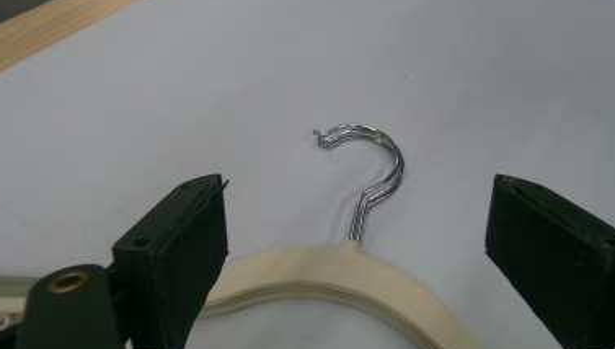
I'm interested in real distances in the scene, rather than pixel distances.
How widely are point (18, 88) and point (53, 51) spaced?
40 mm

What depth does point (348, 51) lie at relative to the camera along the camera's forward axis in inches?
10.59

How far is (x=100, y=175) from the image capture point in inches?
8.18

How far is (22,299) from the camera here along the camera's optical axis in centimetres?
16.5

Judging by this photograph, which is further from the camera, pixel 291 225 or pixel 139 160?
pixel 139 160

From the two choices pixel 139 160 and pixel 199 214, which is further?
pixel 139 160

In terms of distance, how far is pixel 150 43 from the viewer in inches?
10.72

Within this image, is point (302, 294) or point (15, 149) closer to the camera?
point (302, 294)

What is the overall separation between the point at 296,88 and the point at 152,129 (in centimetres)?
9.8

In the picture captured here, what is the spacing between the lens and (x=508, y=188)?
87 millimetres

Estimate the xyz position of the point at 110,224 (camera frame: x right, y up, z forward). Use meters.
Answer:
(-0.105, -0.027, 0.191)

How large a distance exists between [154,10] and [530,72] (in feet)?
0.992

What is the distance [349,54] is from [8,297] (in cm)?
24.6

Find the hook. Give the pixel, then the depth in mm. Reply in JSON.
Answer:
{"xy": [398, 167], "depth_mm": 210}

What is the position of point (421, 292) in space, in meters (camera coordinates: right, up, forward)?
(0.054, -0.056, 0.165)

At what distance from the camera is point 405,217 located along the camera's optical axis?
0.193 m

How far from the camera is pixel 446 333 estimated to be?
0.154 metres

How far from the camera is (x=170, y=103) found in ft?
0.784
